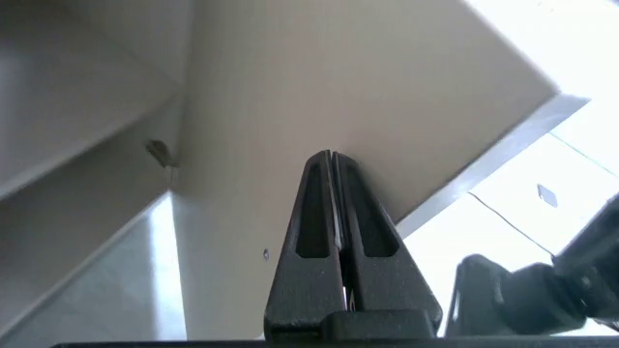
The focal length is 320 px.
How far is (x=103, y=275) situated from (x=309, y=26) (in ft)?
2.202

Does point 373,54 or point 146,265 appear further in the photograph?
point 146,265

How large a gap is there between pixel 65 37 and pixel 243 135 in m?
0.396

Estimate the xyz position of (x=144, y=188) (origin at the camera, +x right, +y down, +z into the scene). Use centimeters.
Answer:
(-33.1, 2.0, 63.6)

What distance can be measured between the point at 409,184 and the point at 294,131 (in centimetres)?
8.9

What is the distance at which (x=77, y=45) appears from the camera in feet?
1.489

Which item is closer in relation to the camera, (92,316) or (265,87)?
(265,87)

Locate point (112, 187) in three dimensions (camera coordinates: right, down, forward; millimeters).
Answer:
(-381, 17, 610)

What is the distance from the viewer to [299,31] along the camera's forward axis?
17.5 cm

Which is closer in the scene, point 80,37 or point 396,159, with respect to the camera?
point 396,159

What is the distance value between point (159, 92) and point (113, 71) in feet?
0.224

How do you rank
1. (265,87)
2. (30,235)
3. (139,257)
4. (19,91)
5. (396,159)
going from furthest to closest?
(139,257)
(30,235)
(19,91)
(265,87)
(396,159)

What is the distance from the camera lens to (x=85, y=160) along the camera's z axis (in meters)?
0.622

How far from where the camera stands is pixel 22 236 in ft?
1.675

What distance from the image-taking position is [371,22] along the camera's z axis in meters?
0.129

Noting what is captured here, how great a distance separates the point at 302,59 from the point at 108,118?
1.112ft

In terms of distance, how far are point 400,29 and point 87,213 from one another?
639 mm

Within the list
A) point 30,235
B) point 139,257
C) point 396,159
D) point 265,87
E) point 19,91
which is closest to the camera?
point 396,159

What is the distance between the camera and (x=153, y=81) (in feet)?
1.549

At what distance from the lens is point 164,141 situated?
58.9 centimetres

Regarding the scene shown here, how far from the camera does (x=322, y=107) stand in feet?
0.541

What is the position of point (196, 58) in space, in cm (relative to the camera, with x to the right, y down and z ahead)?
(-13.3, -14.3, 37.5)

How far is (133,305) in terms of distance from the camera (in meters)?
0.623
